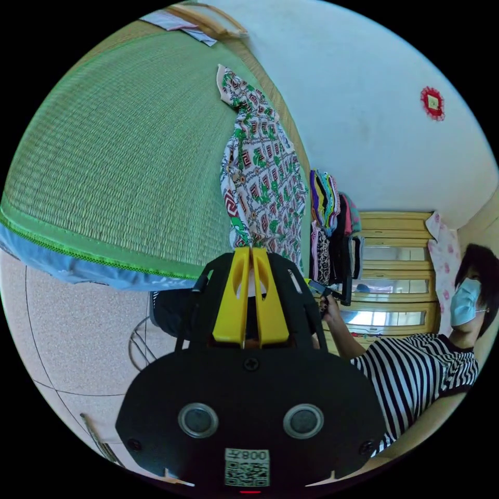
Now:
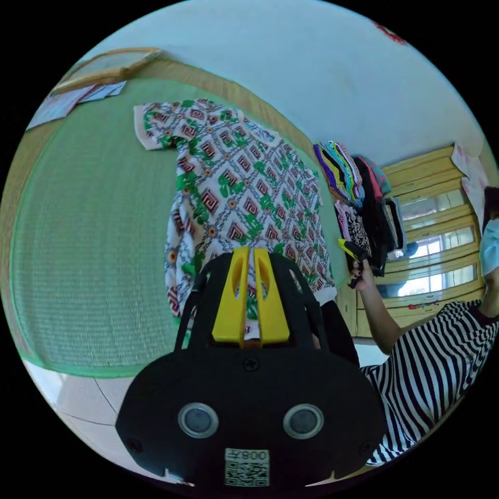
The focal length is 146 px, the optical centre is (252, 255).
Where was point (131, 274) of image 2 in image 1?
[182, 164]
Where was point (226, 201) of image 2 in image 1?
[254, 167]
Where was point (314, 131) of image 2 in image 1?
[316, 160]
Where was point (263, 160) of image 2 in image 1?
[279, 157]
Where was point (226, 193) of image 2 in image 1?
[256, 162]
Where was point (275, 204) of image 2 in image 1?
[279, 191]
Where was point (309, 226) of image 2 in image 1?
[293, 223]
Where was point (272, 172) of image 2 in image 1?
[282, 169]
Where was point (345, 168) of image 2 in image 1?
[330, 197]
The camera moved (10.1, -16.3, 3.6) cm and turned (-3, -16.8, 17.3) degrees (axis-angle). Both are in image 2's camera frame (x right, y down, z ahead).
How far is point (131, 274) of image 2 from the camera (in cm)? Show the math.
Same point in image 1: (182, 164)
Lens distortion: too large to triangulate
Depth by eye: about 19.1 cm
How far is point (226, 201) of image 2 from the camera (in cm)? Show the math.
Same point in image 1: (254, 167)
Lens distortion: too large to triangulate
Depth by eye: about 34.5 cm
